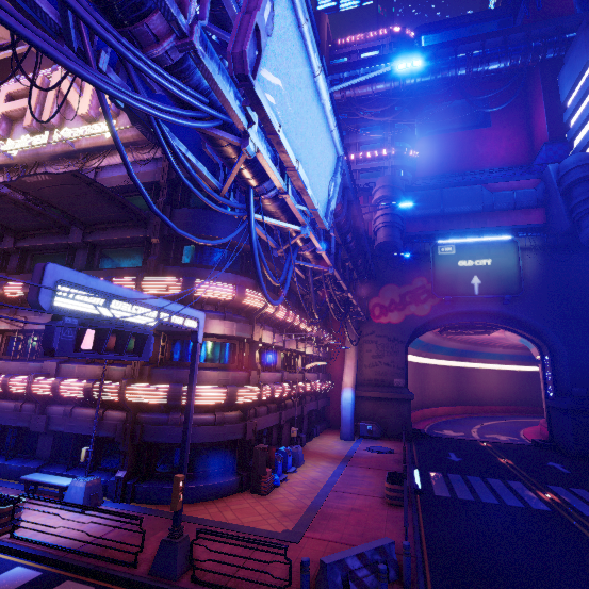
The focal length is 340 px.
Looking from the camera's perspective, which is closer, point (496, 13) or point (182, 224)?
point (182, 224)

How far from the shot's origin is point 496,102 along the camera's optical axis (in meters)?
46.2

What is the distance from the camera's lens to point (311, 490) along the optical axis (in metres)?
16.3

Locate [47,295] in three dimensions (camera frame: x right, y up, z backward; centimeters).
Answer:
(-445, -2, -623)

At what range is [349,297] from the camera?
2424 cm

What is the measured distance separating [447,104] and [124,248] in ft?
149

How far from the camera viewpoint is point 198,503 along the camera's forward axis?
14.2m

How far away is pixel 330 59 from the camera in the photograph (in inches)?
2189

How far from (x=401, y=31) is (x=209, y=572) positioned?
67.1 metres

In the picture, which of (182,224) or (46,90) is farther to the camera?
(182,224)

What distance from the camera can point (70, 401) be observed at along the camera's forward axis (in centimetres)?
1611

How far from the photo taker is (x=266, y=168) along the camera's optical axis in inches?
358

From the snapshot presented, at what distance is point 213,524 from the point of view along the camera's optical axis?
1232 cm

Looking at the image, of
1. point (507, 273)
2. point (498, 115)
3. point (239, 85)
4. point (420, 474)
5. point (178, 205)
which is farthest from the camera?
point (498, 115)

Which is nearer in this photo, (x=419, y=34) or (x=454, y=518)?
(x=454, y=518)

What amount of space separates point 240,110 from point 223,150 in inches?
59.2

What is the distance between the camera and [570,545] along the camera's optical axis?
12.1m

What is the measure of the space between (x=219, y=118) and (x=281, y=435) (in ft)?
64.2

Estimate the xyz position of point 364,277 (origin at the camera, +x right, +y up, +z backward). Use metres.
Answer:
(5.90, 1.41, -28.36)

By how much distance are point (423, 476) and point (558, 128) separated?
4173 centimetres

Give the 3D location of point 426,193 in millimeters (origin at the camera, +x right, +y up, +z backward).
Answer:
(14466, 11047, -36980)

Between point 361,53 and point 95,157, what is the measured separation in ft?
170

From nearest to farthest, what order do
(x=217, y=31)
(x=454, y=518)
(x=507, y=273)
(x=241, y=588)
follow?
(x=217, y=31)
(x=241, y=588)
(x=454, y=518)
(x=507, y=273)
